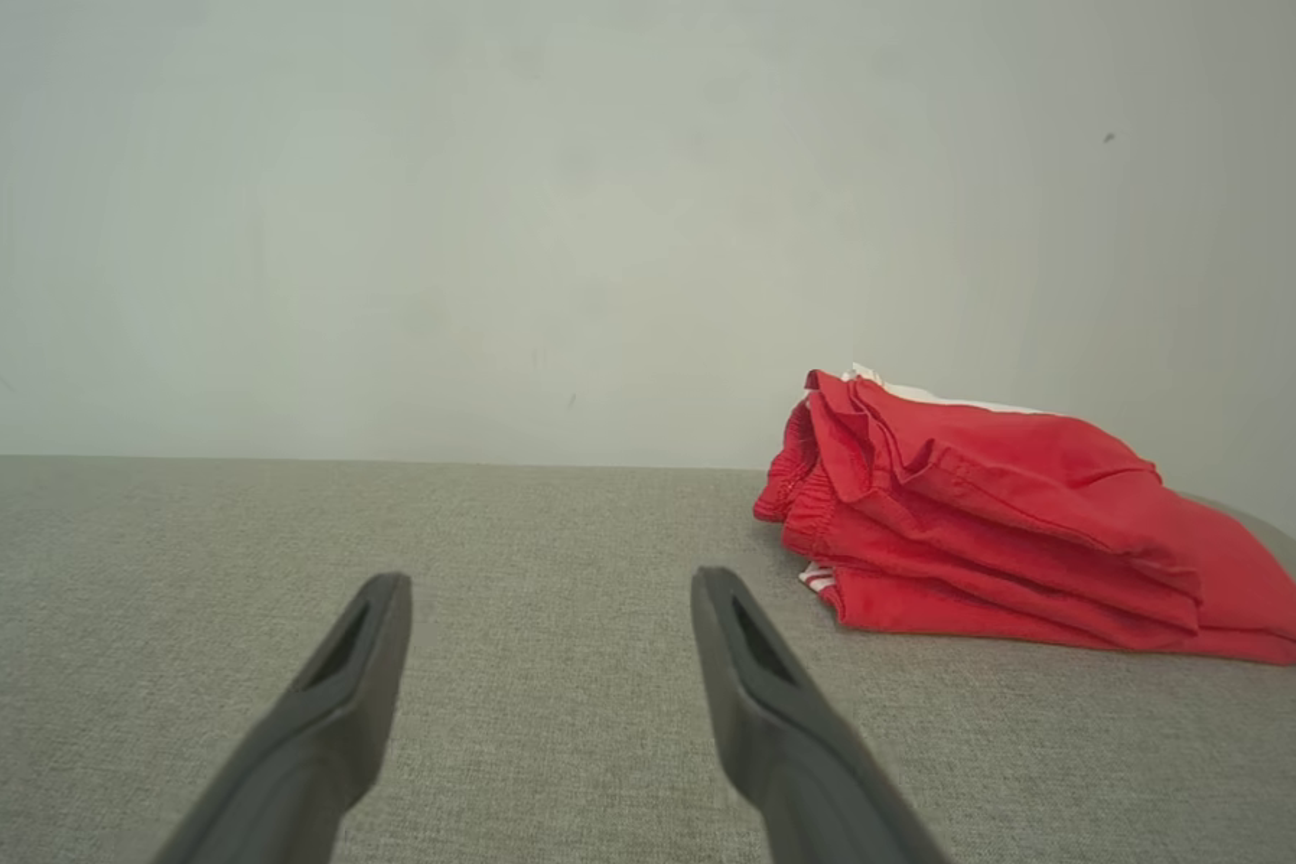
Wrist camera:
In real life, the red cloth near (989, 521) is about 21.4 cm long.
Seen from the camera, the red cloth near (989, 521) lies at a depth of 26.9 cm.
